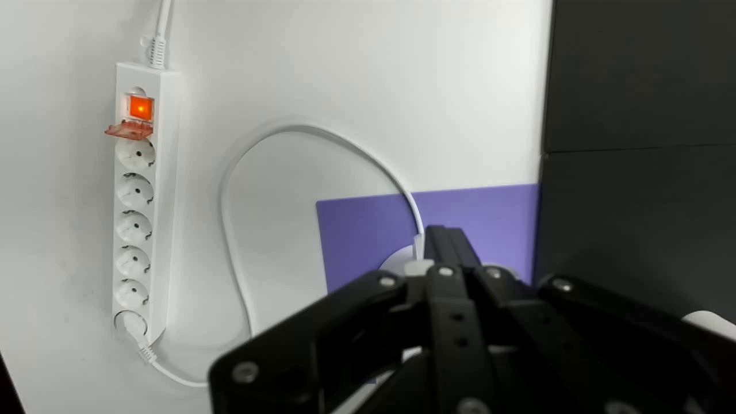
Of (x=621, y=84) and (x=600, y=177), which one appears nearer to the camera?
(x=621, y=84)

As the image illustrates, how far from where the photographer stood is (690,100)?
0.431m

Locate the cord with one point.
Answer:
(287, 128)

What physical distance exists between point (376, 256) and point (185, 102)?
10.68 inches

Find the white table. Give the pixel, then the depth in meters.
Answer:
(460, 86), 0.437 meters

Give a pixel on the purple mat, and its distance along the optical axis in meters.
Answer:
(356, 241), 0.495 meters

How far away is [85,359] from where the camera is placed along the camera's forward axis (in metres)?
0.557

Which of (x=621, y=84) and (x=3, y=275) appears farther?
(x=3, y=275)

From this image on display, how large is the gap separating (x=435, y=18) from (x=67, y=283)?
0.530 meters

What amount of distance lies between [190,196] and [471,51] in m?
0.347

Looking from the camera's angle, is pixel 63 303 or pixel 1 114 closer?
pixel 1 114

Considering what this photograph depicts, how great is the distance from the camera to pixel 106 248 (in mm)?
505

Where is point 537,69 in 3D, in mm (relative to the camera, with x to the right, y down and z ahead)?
(171, -143, 430)

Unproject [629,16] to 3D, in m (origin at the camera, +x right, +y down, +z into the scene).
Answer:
(0.253, -0.187, 0.410)

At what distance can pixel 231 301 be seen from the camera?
0.525 m

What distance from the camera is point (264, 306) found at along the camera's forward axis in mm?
526

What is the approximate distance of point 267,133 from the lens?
18.08 inches

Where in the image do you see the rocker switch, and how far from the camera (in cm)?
[141, 108], 41.9 cm

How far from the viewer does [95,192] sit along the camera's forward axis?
0.484m

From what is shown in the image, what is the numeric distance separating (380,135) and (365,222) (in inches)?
4.02

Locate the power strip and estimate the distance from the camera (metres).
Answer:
(164, 189), 0.457 metres

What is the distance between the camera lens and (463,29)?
0.421 meters
